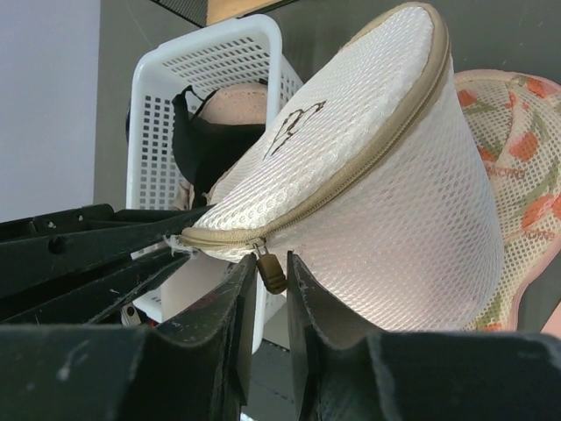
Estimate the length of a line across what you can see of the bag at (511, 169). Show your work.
Physical size ≈ 19.3 cm
Edge pixels: (507, 72), (518, 309)
Apparent size = sqrt((518 - 507)^2 + (309 - 72)^2) = 237 px
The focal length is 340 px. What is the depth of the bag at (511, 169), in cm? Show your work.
Distance = focal length * physical size / apparent size = 340 * 19.3 / 237 = 27.7 cm
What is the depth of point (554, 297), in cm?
27.5
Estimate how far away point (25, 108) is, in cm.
71.2
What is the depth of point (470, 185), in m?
0.171
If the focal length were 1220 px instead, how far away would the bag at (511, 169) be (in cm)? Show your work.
Distance = focal length * physical size / apparent size = 1220 * 19.3 / 237 = 99.4 cm
